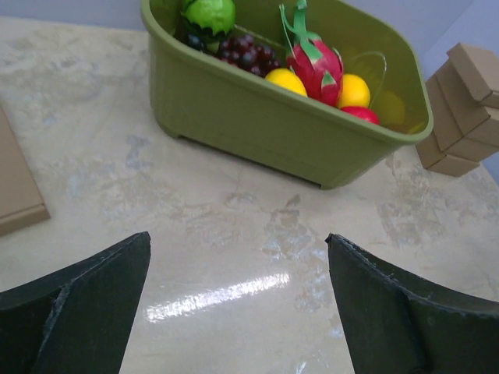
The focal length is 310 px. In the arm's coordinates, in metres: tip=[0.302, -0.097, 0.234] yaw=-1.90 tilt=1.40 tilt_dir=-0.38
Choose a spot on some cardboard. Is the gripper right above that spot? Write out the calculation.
Cardboard: at (23, 209)
Spot straight below the gripper: (178, 315)
Gap right in the picture: about -0.170 m
Gap up in the picture: about 0.086 m
Picture right, in the arm's axes = (cos(yaw), sin(yaw)) = (cos(-1.90), sin(-1.90)) = (-0.323, -0.946)
Picture up, in the arm's axes = (-sin(yaw), cos(yaw)) = (0.946, -0.323)
Move = gap right * picture right + gap up * picture up = -0.170 * (-0.323, -0.946) + 0.086 * (0.946, -0.323) = (0.136, 0.133) m
Target = tip + move = (0.302, -0.097) + (0.136, 0.133) = (0.438, 0.036) m
Distance to move = sqrt(0.136^2 + 0.133^2) = 0.190 m
Lined up (within 0.02 m)? 0.190 >= 0.02, so no
